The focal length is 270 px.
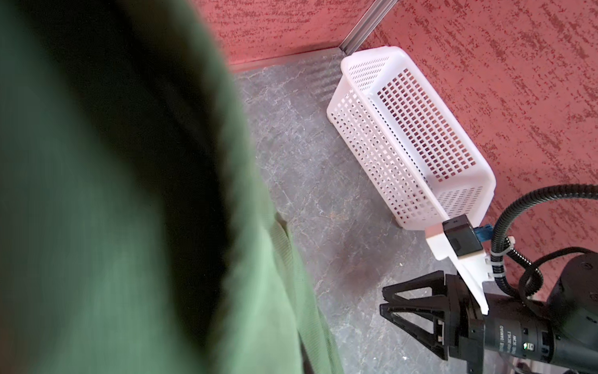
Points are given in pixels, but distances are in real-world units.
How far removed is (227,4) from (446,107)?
1.647 feet

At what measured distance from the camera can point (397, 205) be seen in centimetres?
52.9

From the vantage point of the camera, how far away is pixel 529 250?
706mm

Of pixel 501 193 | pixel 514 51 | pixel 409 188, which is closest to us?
pixel 409 188

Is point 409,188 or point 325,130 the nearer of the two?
point 409,188

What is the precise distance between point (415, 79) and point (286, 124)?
1.109 feet

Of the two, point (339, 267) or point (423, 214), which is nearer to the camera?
point (339, 267)

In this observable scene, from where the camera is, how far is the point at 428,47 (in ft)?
2.21

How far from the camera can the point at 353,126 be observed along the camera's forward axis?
518 millimetres

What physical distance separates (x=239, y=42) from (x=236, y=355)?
1.608 ft

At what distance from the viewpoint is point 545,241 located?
0.68 meters

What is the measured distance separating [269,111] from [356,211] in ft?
0.76

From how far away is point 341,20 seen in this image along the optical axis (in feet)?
2.10

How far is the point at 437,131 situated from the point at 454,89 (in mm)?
109

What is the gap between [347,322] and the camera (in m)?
0.40

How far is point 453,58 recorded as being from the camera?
2.139 feet

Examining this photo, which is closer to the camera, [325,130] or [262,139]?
[262,139]

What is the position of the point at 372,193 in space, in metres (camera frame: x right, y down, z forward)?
(0.139, 0.011, 0.552)

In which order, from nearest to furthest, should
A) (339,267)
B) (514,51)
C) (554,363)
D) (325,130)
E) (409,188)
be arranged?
(554,363) < (339,267) < (409,188) < (325,130) < (514,51)

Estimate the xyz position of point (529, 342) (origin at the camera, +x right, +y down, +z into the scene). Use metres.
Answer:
(0.228, 0.146, 0.303)

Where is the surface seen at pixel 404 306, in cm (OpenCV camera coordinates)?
(12.5, 13.6, 34.8)

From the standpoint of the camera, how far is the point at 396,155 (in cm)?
47.5

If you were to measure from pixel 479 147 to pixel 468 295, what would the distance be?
470 millimetres
